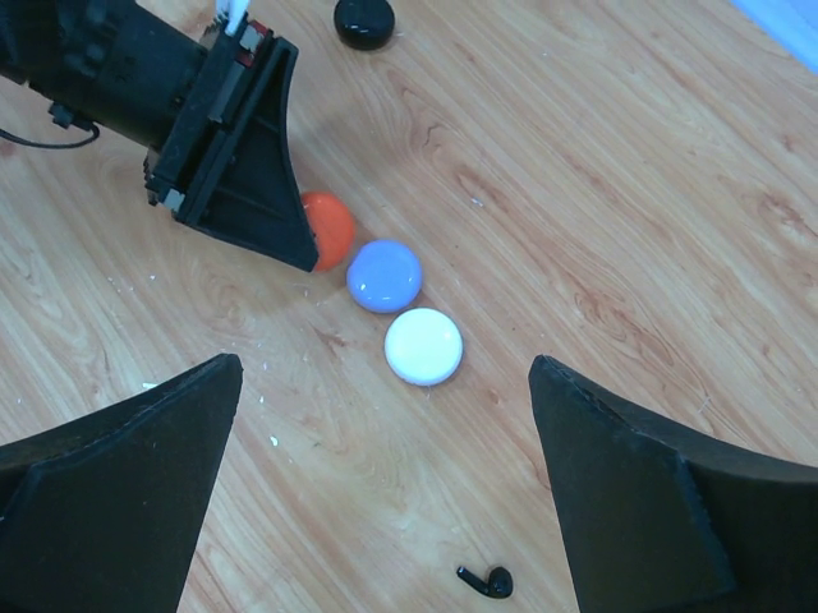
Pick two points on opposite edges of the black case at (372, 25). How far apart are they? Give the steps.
True span: about 4.6 cm
Endpoints: (335, 25), (394, 25)
Apparent span = 394 - 335 = 59 px
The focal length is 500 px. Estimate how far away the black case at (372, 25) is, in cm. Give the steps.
Depth = focal length * true span / apparent span = 500 * 4.6 / 59 = 39.0 cm
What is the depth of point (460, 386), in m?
0.325
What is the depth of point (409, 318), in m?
0.317
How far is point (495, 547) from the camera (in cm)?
29.6
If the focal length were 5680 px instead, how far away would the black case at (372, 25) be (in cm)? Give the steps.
Depth = focal length * true span / apparent span = 5680 * 4.6 / 59 = 442.8 cm
